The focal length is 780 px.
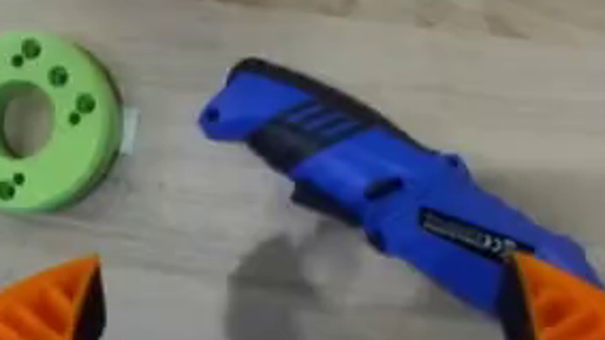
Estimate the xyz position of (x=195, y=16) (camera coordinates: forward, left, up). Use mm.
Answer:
(400, 54, 77)

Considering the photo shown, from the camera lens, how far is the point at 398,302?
1.242 ft

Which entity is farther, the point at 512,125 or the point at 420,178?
the point at 512,125

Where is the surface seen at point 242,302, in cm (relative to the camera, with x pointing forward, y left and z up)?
(38.4, 3.0, -6.6)

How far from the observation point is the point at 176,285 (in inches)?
15.25

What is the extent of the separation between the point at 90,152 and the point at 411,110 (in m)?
0.156

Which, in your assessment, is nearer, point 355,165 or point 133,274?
point 355,165

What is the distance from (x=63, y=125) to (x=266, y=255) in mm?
117

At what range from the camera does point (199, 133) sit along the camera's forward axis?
1.291ft

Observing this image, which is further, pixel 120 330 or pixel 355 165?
pixel 120 330

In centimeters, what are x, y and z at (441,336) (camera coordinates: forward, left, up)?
(37.6, -6.7, -8.1)

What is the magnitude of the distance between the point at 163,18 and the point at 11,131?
0.316ft

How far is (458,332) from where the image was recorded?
0.375 metres

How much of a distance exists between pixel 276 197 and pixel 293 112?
0.060 metres

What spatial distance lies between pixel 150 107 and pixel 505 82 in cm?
17.5

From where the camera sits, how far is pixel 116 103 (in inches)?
15.32

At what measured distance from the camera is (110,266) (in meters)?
0.391

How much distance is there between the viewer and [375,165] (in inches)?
12.94

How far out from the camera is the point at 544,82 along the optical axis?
0.384m

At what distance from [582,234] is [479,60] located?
0.318 ft

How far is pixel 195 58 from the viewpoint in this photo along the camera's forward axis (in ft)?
1.305
